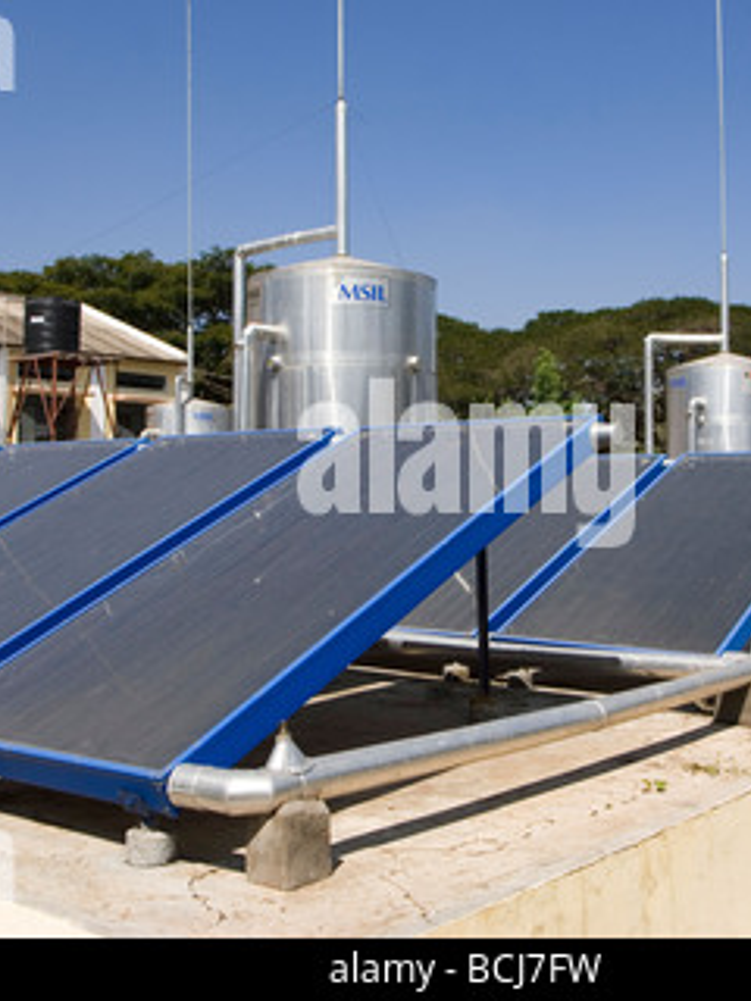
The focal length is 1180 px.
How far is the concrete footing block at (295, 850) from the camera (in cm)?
288.6
